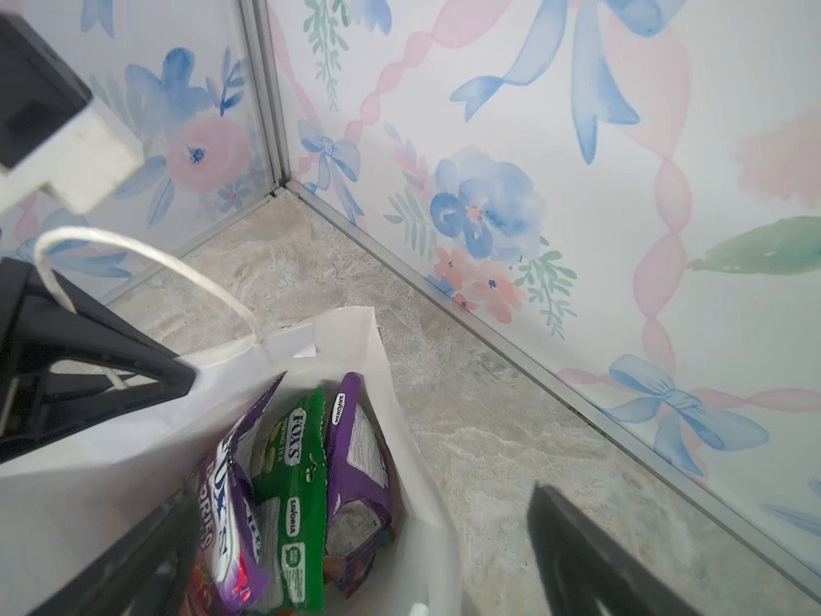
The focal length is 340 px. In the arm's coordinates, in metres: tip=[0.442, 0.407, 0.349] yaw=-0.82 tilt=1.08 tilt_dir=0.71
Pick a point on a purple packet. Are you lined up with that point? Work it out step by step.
Purple packet: pixel (359, 499)
Spot straight below the gripper: (343, 549)
Offset right in the picture: about 0.010 m
Offset up in the picture: about 0.027 m
Picture right, in the arm's axes = (cos(yaw), sin(yaw)) = (cos(-0.82), sin(-0.82)) = (0.682, -0.731)
Picture up, in the arm's axes = (-sin(yaw), cos(yaw)) = (0.731, 0.682)
Move = offset right * picture right + offset up * picture up = 0.010 * (0.682, -0.731) + 0.027 * (0.731, 0.682) = (0.027, 0.011) m
New position = tip + move = (0.442, 0.407) + (0.027, 0.011) = (0.469, 0.418) m
Distance to move = sqrt(0.027^2 + 0.011^2) = 0.029 m
Lined up (within 0.02 m)? 0.029 >= 0.02, so no
